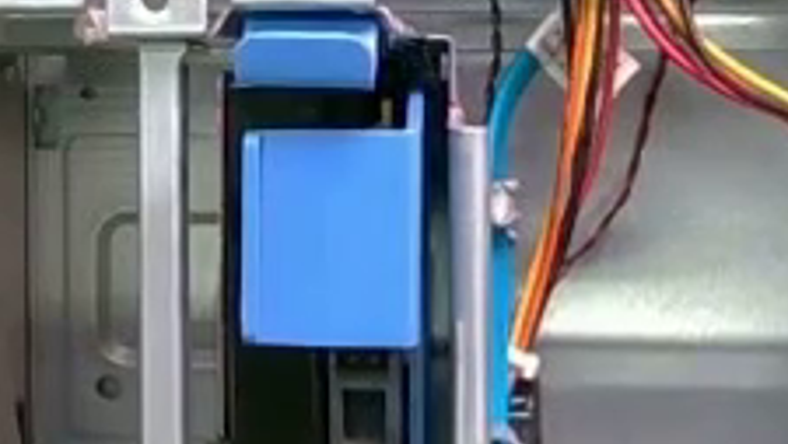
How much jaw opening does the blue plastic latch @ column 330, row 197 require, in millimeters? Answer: 22
